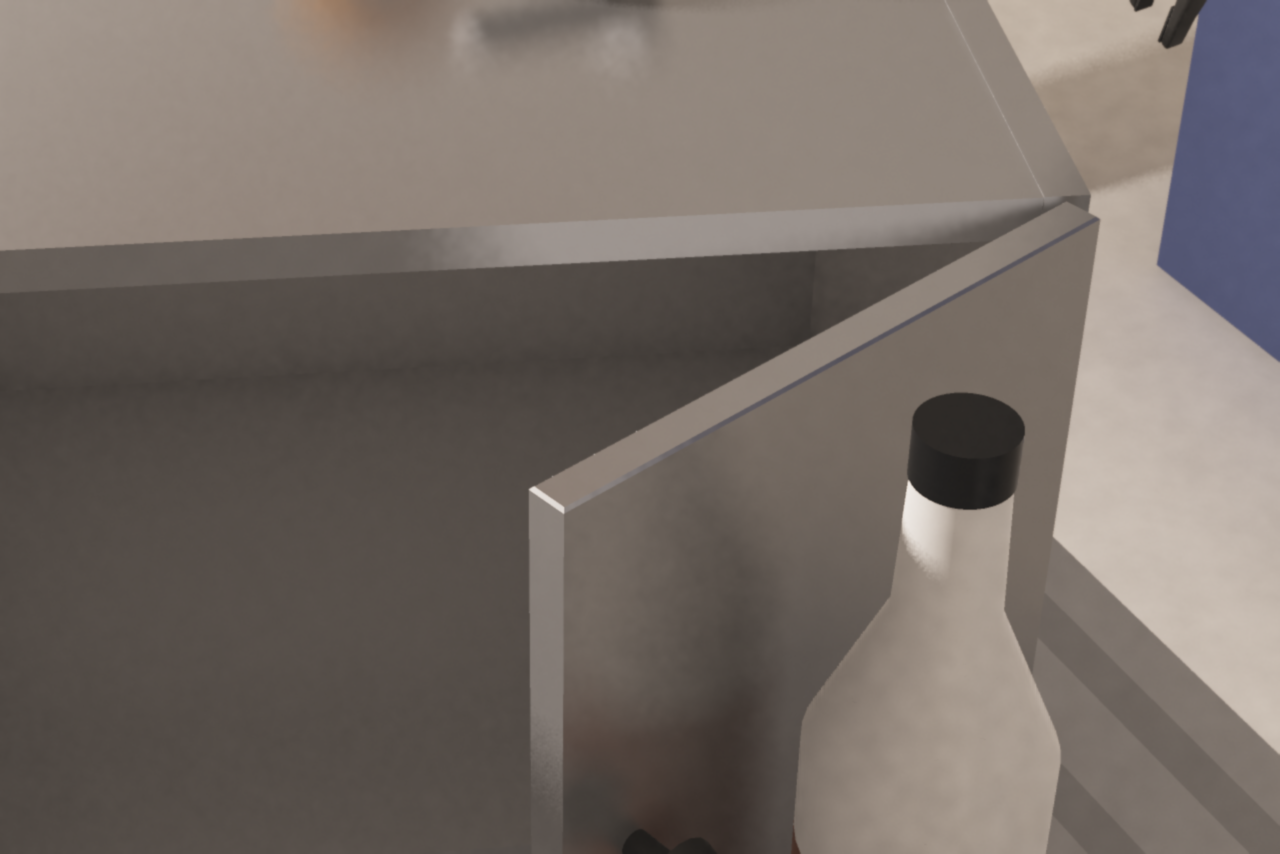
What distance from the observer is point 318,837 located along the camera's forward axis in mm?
936

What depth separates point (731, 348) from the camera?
1.202 metres

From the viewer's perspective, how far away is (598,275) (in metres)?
1.167

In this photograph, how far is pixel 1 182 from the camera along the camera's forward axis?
0.789 metres

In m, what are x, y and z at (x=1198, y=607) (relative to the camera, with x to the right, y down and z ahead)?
(0.468, 0.151, 2.103)

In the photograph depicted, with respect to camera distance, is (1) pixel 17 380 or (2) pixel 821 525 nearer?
(2) pixel 821 525

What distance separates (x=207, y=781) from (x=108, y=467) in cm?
21.0

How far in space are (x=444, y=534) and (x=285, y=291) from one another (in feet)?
0.491

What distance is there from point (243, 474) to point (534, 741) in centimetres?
42.5

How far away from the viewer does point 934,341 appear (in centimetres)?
75.1

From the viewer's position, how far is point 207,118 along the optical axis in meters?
0.825

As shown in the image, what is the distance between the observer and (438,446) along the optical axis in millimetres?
1134

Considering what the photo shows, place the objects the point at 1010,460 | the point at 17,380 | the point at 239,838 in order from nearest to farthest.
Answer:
the point at 1010,460, the point at 239,838, the point at 17,380

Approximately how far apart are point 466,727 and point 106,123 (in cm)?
29.2

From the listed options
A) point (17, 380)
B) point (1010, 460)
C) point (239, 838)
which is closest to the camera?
point (1010, 460)

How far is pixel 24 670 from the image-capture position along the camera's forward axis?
100.7 centimetres

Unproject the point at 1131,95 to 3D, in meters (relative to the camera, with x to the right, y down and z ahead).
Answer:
(0.553, -0.373, 2.824)

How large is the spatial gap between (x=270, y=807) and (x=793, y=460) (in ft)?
1.042

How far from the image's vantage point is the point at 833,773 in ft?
2.352

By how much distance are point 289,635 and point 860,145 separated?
0.348 metres

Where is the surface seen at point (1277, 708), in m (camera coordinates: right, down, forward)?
(0.509, 0.225, 2.003)

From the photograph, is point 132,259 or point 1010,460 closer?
point 1010,460

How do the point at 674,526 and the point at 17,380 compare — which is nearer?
the point at 674,526
